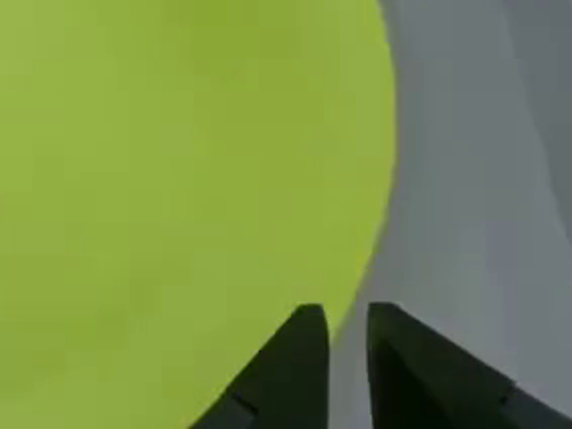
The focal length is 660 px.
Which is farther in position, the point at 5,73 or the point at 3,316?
the point at 5,73

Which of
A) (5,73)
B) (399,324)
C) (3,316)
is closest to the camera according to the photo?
(399,324)

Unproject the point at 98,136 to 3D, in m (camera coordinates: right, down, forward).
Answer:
(-0.047, -0.020, 0.166)

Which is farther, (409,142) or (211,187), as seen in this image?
(409,142)

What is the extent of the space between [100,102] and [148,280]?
1.96 inches

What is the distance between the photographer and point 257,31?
0.578 ft

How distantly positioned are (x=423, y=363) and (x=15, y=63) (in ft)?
0.445

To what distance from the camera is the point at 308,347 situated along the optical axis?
0.293 feet

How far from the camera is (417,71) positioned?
0.195 m

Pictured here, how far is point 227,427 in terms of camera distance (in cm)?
6.6

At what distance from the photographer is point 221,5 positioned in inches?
7.05

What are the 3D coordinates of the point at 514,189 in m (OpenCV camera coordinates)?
(0.065, -0.007, 0.186)

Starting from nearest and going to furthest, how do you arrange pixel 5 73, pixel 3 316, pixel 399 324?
pixel 399 324 < pixel 3 316 < pixel 5 73

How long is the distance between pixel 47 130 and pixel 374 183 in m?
0.083

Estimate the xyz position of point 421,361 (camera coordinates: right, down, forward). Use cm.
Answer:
(1.8, 1.9, 8.5)

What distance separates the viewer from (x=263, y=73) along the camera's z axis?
0.566 ft

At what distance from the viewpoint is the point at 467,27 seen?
0.671 ft

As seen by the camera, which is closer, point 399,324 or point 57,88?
point 399,324

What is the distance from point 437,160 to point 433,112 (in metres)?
0.015

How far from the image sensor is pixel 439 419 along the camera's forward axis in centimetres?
7.2

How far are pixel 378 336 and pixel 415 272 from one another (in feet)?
0.253

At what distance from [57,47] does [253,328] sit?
0.300ft

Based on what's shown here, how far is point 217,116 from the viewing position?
16.9 centimetres
